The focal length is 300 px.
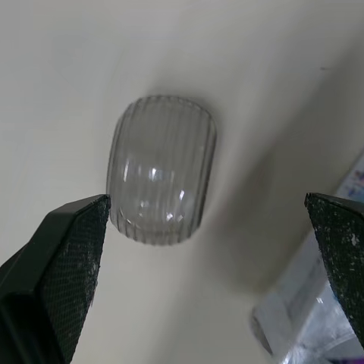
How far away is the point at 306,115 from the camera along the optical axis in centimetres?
13.5

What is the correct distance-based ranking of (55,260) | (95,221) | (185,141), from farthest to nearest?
1. (185,141)
2. (95,221)
3. (55,260)

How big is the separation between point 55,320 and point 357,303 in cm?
7.1

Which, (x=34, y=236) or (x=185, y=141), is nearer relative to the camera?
(x=34, y=236)

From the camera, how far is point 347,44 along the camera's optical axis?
0.428ft

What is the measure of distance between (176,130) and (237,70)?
4.0cm

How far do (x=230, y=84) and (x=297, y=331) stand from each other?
105 millimetres

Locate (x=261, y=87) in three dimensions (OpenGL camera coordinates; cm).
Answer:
(3.6, 4.3, -13.6)

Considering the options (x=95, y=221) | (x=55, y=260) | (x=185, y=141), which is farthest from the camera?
(x=185, y=141)

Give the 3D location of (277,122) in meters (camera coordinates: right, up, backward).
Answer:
(0.044, 0.028, -0.137)

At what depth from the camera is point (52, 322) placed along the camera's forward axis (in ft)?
0.194

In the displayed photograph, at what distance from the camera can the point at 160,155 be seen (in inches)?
5.13

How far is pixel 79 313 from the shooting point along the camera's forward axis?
2.81 inches

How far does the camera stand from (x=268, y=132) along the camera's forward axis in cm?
13.7

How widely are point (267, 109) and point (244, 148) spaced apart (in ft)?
0.067

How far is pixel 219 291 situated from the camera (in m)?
0.143

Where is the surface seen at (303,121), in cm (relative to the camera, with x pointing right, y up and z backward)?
(5.6, 2.8, -13.6)

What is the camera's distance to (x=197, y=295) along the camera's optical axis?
14.4cm

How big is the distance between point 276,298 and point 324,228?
48 millimetres

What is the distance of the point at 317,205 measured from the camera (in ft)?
0.315

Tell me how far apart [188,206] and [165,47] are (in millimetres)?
75

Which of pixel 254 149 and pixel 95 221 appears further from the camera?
pixel 254 149
